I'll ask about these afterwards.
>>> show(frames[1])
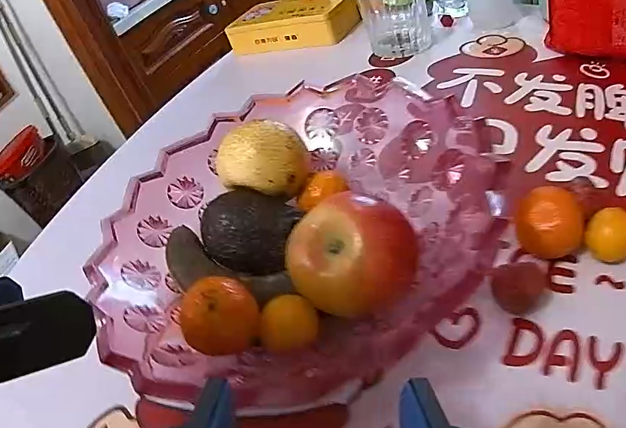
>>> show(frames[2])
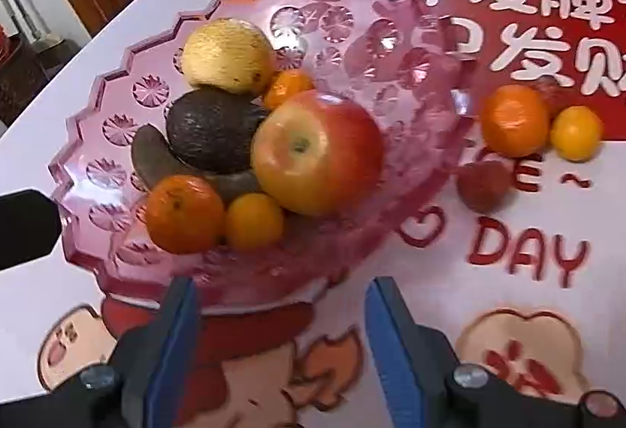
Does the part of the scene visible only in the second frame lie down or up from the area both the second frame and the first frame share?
down
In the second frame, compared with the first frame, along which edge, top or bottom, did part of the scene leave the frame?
top
